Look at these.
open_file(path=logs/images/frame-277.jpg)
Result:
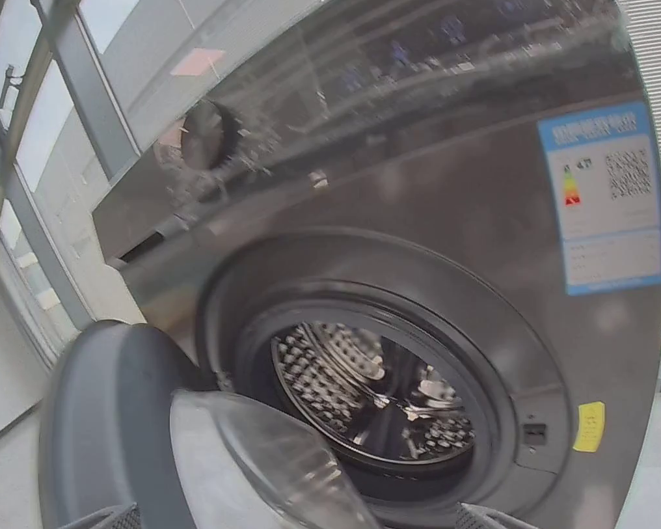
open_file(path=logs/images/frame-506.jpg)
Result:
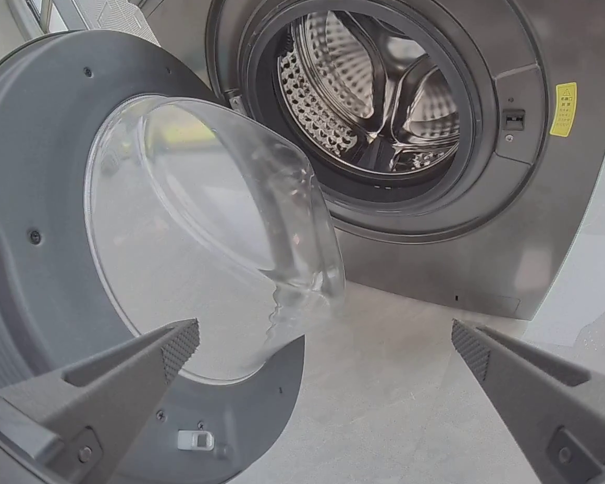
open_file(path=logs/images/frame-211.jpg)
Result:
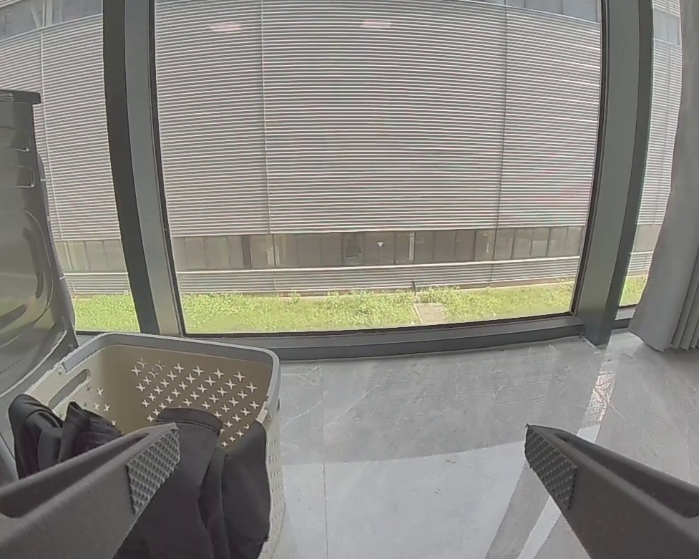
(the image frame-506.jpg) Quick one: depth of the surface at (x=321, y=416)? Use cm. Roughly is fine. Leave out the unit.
54
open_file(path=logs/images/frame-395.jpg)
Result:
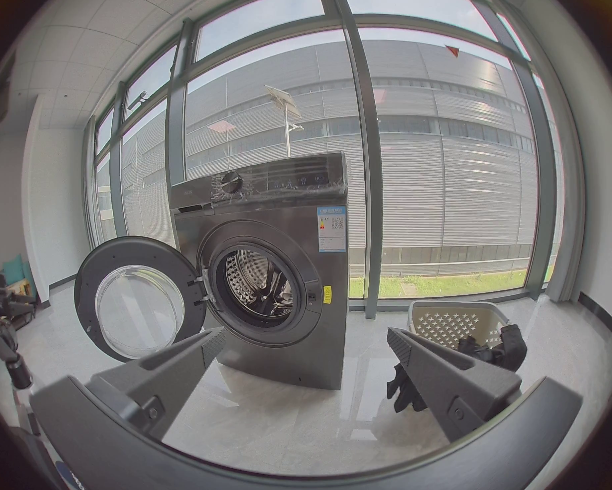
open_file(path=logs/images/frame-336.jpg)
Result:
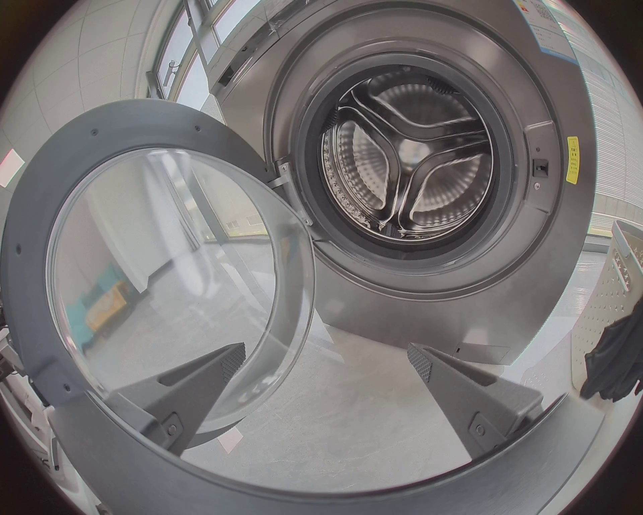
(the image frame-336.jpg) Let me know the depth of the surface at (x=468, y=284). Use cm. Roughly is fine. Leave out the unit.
22
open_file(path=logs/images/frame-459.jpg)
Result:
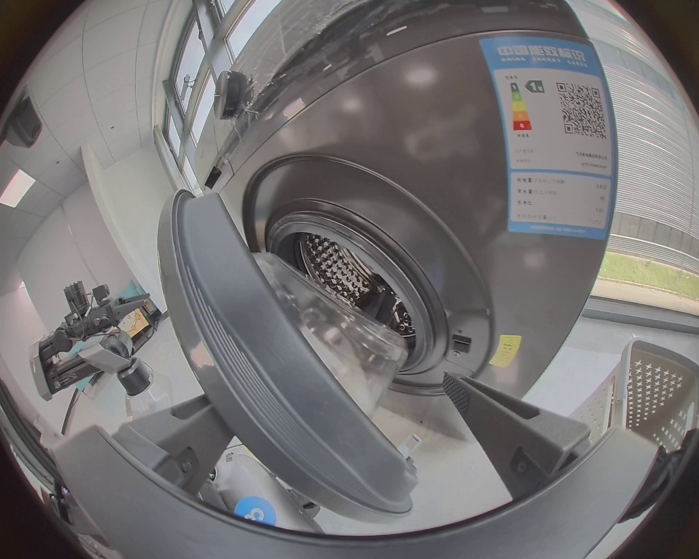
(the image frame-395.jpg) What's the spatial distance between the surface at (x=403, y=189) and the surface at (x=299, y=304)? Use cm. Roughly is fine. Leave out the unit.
89
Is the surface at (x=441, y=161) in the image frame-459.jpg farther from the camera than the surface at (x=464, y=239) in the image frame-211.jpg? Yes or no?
no
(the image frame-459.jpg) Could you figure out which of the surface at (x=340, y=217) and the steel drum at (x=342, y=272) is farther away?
steel drum at (x=342, y=272)
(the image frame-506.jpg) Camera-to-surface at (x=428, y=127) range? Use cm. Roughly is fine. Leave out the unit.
52
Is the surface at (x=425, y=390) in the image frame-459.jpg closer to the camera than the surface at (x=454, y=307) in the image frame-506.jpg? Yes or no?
yes
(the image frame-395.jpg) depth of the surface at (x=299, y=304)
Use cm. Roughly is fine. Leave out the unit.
49
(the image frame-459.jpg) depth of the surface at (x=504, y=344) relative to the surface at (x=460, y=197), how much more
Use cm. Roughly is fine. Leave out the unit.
4
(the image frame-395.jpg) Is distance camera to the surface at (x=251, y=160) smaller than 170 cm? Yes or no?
yes
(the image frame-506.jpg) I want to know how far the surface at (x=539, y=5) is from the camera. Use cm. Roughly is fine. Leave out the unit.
10
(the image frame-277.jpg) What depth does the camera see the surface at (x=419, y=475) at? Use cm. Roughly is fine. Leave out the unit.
40
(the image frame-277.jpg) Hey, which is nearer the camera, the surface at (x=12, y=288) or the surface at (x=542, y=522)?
surface at (x=542, y=522)
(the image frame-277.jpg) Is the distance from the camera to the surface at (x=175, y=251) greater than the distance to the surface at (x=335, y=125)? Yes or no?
yes
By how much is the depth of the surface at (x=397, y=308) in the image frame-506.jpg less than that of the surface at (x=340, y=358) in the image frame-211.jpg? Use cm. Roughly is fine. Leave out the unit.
57
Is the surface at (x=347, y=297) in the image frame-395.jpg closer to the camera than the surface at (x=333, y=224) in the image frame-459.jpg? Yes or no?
no
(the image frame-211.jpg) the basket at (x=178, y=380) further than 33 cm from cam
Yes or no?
yes
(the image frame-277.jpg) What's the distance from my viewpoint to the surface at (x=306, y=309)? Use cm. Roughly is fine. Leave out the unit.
31
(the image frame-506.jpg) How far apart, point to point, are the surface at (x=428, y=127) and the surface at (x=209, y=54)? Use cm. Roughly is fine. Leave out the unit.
46
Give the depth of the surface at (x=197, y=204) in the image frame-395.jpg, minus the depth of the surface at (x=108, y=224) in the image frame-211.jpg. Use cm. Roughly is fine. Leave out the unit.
-56
